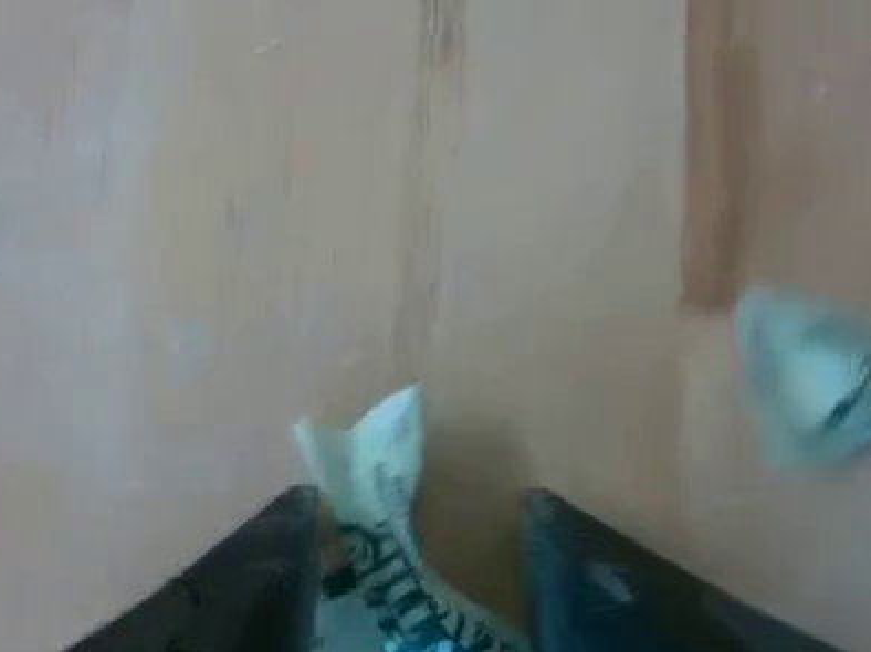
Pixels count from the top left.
To touch the tiny paper scrap at (858, 385), the robot must shift its gripper fifty-four millimetres to the right, twenty-six millimetres up and ten millimetres back.
